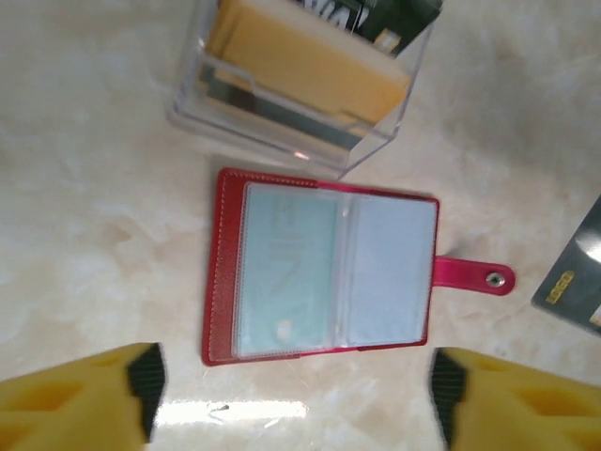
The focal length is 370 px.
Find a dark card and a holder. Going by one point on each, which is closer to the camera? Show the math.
Dark card: pixel (574, 290), depth: about 16.1 cm
Holder: pixel (324, 267), depth: about 21.5 cm
Compare the depths: 16.1 < 21.5
Closer: dark card
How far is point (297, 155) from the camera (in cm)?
21.2
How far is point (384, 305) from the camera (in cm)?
23.6
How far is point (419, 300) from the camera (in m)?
0.25
